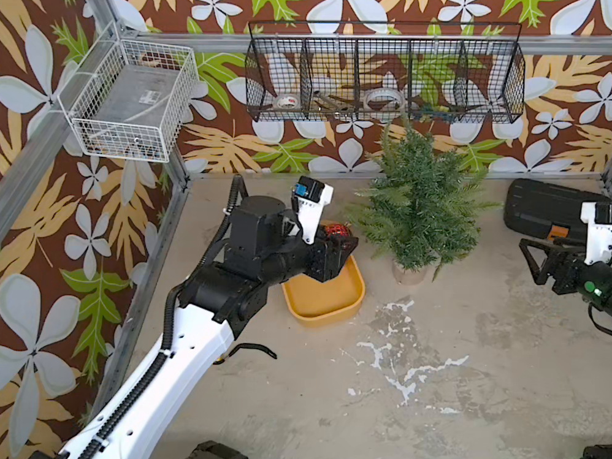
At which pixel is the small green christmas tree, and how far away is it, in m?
(413, 183), 0.780 m
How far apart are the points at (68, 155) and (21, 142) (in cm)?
11.5
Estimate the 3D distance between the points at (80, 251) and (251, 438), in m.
0.474
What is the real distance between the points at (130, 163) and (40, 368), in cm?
47.1
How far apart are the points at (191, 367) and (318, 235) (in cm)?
25.1
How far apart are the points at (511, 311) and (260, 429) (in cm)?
56.4
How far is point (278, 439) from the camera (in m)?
0.816
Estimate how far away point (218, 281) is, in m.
0.529
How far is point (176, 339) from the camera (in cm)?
47.9
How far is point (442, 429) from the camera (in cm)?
82.9
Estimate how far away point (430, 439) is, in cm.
81.7
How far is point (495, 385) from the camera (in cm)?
88.1
